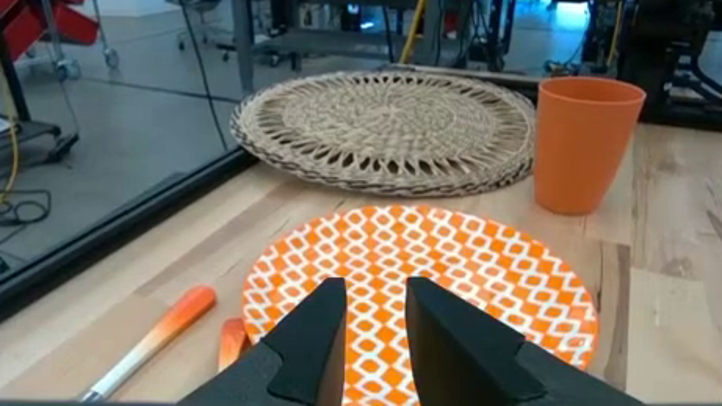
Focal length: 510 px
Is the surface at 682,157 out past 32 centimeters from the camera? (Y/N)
Y
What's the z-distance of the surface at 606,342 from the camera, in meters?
~0.299 meters
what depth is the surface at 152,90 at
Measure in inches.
~142.5 inches
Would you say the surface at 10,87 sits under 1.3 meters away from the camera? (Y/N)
N
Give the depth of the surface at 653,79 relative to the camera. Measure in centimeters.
~65.3 centimeters
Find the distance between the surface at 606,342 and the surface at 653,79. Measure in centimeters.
~47.9 centimeters
